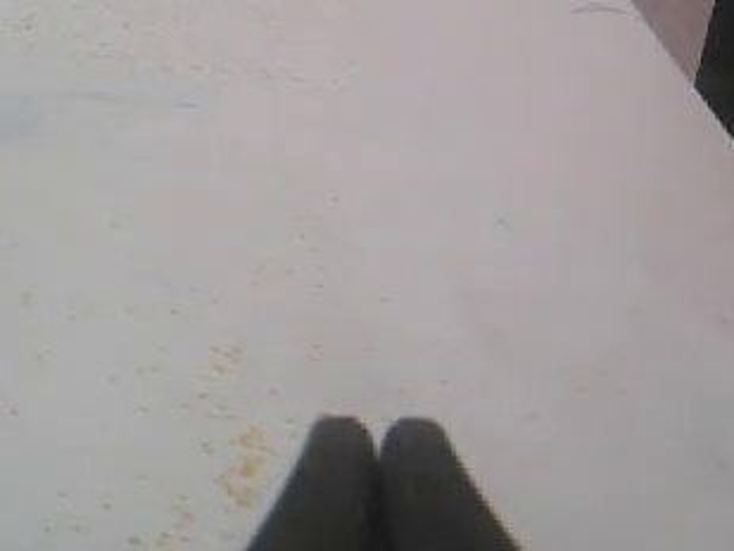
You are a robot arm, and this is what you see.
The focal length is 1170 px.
The camera sees pixel (668, 86) at a depth of twenty-two inches.
Between pixel (476, 53) and pixel (362, 319), the one that lies farther from the camera is pixel (476, 53).
For pixel (108, 8) versus pixel (526, 421), closer to the camera is pixel (526, 421).
In this image, the depth of pixel (673, 89) is roughly twenty-two inches.
Along the camera's viewing axis, pixel (564, 480) is fourteen inches out.
